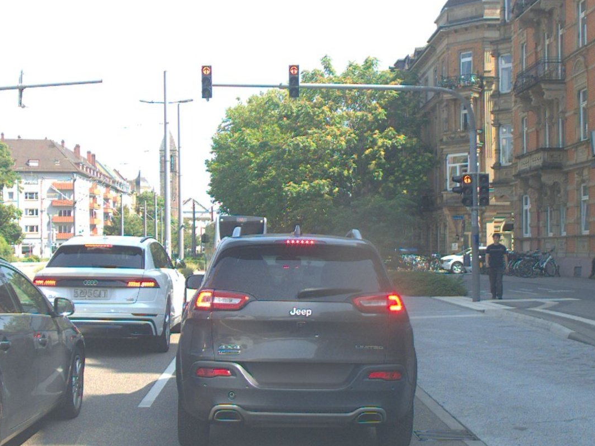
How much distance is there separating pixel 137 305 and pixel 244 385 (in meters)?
6.43

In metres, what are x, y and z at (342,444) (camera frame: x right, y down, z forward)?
(0.33, 1.54, 6.55)

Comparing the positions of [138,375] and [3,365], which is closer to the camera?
[3,365]

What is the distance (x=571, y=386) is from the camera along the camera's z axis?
31.6 feet

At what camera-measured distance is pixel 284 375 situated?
6365 millimetres

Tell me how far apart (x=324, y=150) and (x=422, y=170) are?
7610 mm

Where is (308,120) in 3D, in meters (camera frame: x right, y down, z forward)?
(0.77, -6.89, 64.09)

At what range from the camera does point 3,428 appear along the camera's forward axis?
5657 millimetres

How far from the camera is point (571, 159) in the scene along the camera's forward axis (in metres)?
38.6

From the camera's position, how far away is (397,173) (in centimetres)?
6357

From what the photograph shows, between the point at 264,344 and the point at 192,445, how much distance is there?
0.82m

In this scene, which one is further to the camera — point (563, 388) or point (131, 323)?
point (131, 323)

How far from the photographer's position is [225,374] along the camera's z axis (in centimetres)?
629

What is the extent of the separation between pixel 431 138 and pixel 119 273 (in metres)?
59.8

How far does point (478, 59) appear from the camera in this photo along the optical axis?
203 feet

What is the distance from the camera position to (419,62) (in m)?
73.3

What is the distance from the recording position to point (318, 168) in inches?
2565

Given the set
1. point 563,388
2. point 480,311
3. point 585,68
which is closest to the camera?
point 563,388

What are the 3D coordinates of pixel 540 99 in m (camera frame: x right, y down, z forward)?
(11.04, -5.36, 41.37)

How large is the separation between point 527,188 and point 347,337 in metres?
38.3

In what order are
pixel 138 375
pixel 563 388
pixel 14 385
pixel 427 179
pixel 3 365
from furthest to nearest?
pixel 427 179, pixel 138 375, pixel 563 388, pixel 14 385, pixel 3 365

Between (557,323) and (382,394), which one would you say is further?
(557,323)

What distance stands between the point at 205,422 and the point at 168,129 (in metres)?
39.0
